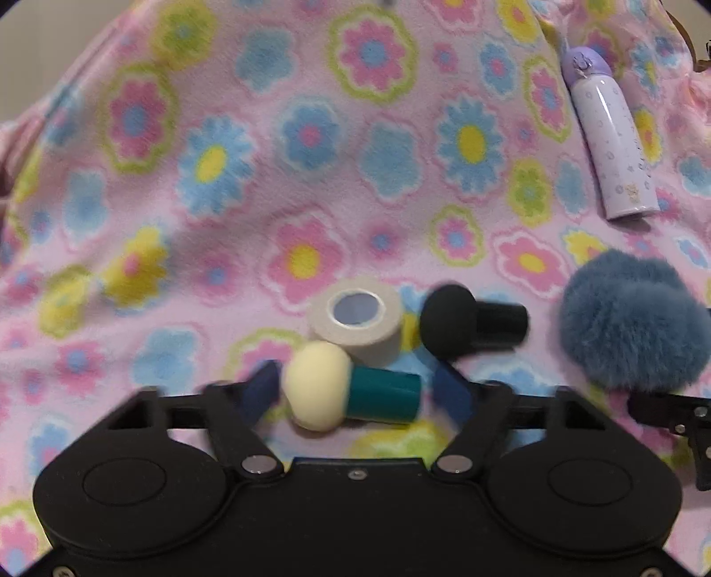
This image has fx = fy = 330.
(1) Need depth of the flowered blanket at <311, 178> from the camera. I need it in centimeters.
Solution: approximately 20.7 cm
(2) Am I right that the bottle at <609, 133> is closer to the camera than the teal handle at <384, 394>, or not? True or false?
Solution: false
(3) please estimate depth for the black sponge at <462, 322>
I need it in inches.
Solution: approximately 5.8 in
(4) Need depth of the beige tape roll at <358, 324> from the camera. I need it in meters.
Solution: approximately 0.156 m
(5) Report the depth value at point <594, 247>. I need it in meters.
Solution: approximately 0.224 m
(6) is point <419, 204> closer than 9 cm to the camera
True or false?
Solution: false
